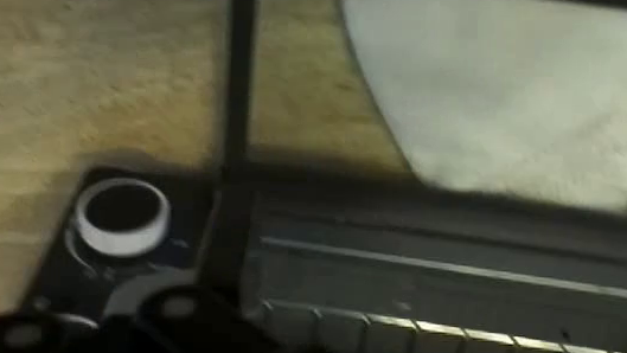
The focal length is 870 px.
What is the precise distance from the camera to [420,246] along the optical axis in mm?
468

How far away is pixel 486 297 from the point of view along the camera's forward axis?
0.457 meters

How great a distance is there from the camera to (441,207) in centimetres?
46.8

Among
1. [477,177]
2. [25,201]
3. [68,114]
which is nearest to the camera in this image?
[477,177]

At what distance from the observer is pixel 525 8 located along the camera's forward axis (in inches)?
15.93

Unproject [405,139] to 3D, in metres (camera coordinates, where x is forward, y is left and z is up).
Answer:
(0.450, -0.048, 0.020)

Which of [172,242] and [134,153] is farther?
[134,153]

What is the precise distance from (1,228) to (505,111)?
31.1cm

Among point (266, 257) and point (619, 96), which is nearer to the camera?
point (619, 96)

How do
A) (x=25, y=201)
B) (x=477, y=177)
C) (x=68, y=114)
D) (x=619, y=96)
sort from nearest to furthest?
(x=619, y=96)
(x=477, y=177)
(x=68, y=114)
(x=25, y=201)

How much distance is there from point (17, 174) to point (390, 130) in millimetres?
223

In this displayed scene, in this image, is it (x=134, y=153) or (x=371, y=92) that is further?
(x=134, y=153)

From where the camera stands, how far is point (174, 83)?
0.468 m

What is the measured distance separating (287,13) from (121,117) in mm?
116

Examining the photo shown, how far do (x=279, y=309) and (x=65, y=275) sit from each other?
111 millimetres

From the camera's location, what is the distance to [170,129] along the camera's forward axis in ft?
1.591

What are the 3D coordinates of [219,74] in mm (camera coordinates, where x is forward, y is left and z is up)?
(462, 50, 55)

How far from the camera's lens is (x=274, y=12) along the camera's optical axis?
0.437 metres

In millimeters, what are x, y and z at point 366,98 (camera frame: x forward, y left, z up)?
(457, -28, 41)

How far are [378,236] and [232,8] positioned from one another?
158 mm

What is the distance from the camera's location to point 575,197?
18.16 inches

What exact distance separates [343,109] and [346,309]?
0.346ft

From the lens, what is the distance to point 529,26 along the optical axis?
410 millimetres
